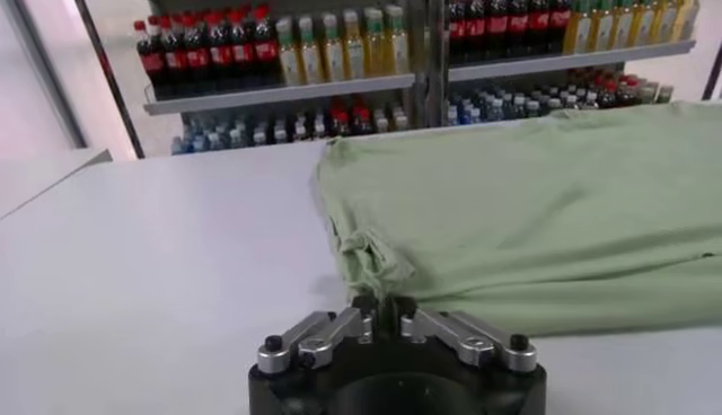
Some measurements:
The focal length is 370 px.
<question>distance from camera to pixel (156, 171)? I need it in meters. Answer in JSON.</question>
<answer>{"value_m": 0.447}</answer>
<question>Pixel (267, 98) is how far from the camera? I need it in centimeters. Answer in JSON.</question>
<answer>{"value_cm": 120.7}</answer>
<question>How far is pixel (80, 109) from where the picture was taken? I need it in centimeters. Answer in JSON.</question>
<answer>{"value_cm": 184.5}</answer>
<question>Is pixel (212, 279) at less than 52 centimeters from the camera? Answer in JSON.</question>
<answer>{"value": true}</answer>
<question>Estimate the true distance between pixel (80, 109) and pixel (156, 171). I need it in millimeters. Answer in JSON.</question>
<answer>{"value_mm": 1885}</answer>
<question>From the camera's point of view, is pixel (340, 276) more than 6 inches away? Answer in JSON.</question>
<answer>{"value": true}</answer>
